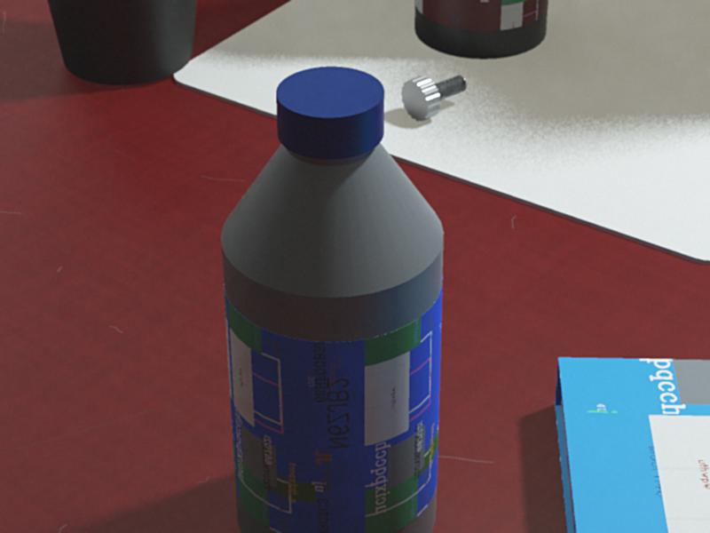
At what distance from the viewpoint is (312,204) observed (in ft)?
1.560

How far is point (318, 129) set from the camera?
1.530 feet

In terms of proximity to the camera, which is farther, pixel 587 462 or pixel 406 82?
pixel 406 82

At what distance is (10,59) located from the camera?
32.64 inches

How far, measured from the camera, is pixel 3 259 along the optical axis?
0.685 m

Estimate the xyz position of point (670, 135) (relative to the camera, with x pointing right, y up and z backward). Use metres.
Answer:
(0.139, 0.058, -0.761)

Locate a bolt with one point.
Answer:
[429, 95]

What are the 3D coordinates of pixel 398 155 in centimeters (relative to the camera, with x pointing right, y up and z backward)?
(1.9, 4.8, -74.8)

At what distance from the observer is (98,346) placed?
637mm

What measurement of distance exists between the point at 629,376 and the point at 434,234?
0.123 m

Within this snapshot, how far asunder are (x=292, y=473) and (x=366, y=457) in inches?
0.92

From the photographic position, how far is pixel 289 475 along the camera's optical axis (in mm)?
515

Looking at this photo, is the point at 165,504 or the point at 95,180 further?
the point at 95,180

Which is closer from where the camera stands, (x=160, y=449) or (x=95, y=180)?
(x=160, y=449)

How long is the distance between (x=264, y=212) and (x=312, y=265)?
2.1 cm

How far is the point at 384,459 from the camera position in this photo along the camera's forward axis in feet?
1.682

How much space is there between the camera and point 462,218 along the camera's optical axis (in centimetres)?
70.8

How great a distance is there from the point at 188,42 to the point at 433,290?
350 millimetres
